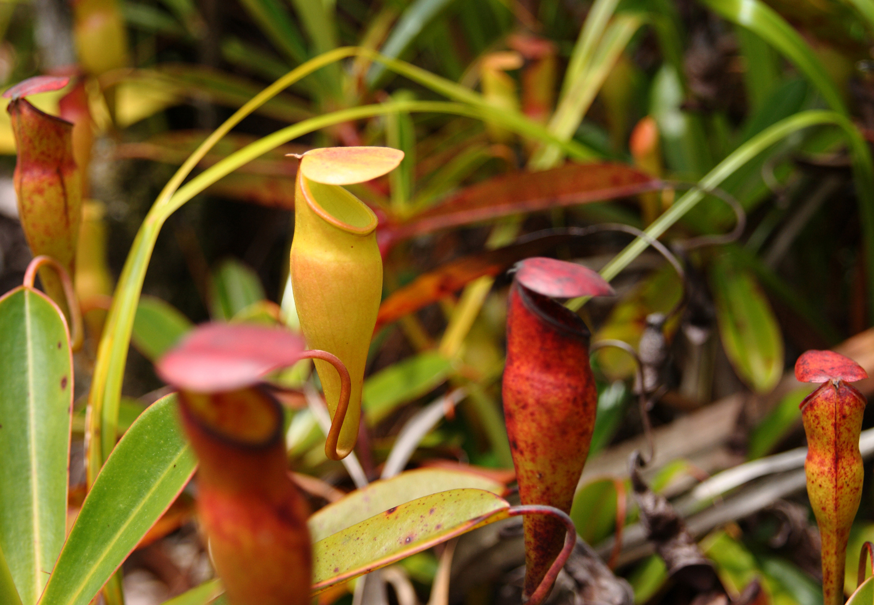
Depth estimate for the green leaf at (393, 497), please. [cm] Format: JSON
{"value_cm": 31.0}
